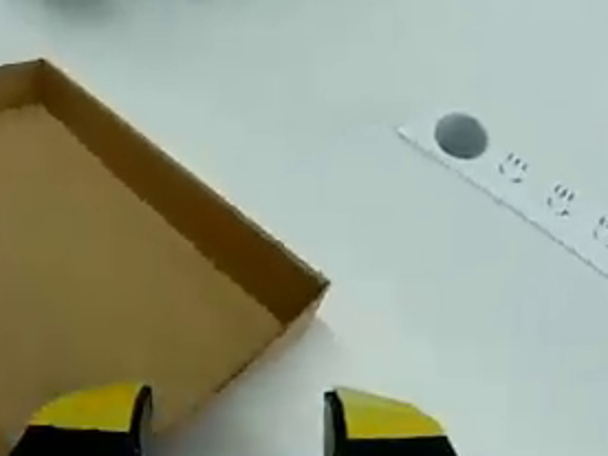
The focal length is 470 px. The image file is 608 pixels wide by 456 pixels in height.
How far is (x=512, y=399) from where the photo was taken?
9.28 inches

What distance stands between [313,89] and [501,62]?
0.171 m

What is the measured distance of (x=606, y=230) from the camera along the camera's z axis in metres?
0.283

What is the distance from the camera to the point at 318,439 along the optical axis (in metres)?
0.231

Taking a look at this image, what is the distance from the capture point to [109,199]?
283 mm

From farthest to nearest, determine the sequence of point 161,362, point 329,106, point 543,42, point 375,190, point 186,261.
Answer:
point 543,42 → point 329,106 → point 375,190 → point 186,261 → point 161,362

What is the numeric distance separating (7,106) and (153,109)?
0.125 meters

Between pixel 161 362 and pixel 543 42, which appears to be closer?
pixel 161 362

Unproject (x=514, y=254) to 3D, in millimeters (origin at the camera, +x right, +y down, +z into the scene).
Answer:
(136, 20, 279)

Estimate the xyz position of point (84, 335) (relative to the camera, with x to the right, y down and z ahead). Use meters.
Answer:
(-0.103, 0.055, 0.202)

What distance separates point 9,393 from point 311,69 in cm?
31.6

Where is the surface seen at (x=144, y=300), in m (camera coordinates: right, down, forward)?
(-0.083, 0.040, 0.235)

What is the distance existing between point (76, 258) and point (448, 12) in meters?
0.387

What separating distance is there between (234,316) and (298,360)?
0.143 feet

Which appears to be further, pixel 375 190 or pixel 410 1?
pixel 410 1

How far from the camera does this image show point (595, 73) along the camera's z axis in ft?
1.177

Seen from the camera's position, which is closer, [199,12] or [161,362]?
[161,362]

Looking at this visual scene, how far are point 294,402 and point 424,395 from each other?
0.233ft

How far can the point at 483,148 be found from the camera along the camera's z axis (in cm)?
32.0

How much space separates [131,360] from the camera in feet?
0.665

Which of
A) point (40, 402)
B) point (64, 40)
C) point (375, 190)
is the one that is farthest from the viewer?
point (64, 40)

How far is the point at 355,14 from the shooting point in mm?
402

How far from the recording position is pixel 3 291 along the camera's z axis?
0.198 metres
